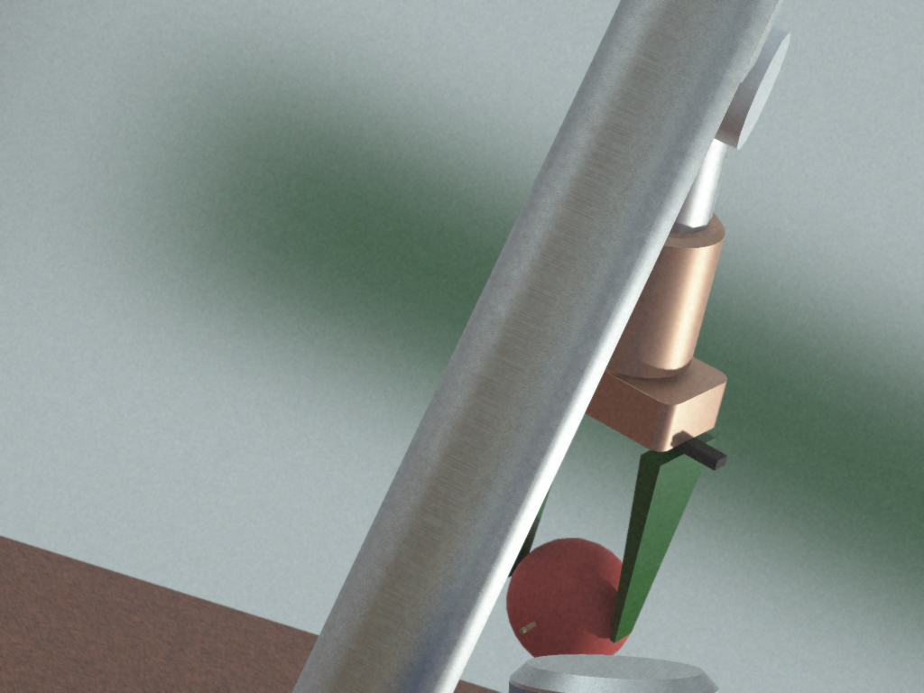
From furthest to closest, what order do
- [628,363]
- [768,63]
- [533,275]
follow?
[628,363] → [768,63] → [533,275]

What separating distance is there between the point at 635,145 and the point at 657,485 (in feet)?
1.35

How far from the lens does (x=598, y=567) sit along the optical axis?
109.7 centimetres

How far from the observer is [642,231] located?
0.65 m

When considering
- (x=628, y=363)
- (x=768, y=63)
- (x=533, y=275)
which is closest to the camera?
(x=533, y=275)

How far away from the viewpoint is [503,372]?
2.100 feet

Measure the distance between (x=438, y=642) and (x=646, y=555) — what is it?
439mm

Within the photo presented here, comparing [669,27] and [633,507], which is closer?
[669,27]

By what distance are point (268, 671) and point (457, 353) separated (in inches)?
171.56

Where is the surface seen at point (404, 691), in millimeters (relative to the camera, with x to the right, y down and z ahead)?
(-16, 94, 635)

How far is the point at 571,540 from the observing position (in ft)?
3.65

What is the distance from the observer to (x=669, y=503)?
3.467ft

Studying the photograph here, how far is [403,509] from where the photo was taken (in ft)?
2.11

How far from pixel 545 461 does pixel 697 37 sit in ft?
0.41

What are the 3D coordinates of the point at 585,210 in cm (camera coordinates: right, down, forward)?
(3.4, -3.7, 64.2)

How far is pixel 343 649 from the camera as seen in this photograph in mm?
639

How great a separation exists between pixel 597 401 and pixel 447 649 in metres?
0.41

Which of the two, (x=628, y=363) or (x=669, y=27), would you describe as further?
(x=628, y=363)

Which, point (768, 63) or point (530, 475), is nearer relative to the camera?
point (530, 475)

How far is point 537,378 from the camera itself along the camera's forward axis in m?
0.64

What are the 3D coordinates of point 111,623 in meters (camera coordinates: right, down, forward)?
(-0.719, 0.569, 4.778)

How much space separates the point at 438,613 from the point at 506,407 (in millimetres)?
59

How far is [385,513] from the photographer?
2.126 ft
